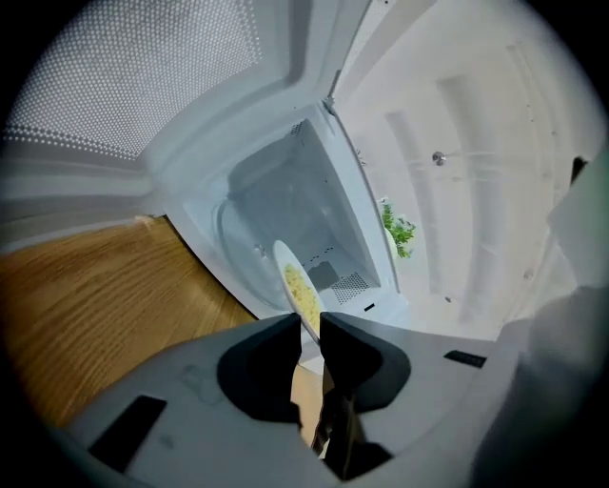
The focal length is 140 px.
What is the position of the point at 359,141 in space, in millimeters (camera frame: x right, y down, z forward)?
(1492, -2947, 3510)

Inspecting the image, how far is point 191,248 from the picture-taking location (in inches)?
6.15

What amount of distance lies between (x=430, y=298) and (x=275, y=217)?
583.6cm

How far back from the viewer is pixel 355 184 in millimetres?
165

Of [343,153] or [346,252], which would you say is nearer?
[343,153]

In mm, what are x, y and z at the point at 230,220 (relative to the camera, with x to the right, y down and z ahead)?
(-137, -41, 238)

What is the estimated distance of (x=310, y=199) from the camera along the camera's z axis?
0.410 metres

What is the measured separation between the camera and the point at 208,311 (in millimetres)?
155

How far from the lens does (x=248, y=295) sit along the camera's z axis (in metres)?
0.193

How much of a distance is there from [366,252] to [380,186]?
4704 mm

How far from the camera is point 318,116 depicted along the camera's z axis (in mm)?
130

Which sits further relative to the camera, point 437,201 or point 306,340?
point 437,201

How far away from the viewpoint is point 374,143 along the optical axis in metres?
3.097

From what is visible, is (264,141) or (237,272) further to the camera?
(237,272)

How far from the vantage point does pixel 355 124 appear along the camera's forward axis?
8.236 feet

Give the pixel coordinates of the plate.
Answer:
(282, 254)

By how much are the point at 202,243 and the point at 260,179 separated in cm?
26.2

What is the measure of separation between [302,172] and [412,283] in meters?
6.109
